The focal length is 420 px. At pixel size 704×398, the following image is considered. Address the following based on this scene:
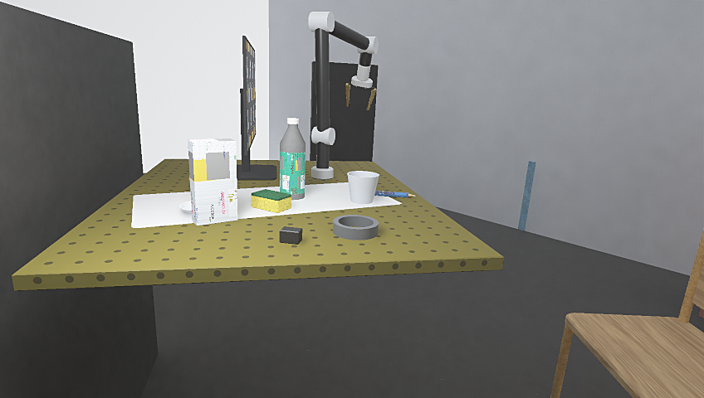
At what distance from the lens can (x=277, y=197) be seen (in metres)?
1.000

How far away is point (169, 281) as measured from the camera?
691mm

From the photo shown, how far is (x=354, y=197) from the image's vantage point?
3.679ft

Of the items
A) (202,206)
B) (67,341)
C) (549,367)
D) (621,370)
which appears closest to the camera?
(202,206)

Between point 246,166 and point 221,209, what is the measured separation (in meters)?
0.508

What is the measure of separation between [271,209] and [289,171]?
140 millimetres

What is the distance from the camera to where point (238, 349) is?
1.892 m

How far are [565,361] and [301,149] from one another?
115.9cm

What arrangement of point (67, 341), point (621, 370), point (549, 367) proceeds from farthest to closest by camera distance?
point (549, 367) > point (621, 370) > point (67, 341)

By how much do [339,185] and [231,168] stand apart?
47.3 cm

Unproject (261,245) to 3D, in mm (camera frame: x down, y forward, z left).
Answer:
(90, 801, 172)

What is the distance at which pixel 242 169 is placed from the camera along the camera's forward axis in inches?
54.96

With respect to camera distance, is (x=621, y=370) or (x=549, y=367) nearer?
(x=621, y=370)

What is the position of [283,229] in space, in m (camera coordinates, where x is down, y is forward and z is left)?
(0.059, 0.820, 0.134)

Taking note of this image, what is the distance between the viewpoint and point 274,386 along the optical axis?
167.0 cm

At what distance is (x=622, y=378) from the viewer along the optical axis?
1117mm

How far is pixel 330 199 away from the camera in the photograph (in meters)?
1.150

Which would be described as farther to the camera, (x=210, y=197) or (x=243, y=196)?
(x=243, y=196)

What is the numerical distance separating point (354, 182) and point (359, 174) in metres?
0.072

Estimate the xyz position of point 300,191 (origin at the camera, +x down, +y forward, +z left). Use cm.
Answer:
(-1.9, 112.9, 14.0)

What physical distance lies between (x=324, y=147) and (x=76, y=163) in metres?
0.685

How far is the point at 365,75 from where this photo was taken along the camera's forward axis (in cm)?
153.1
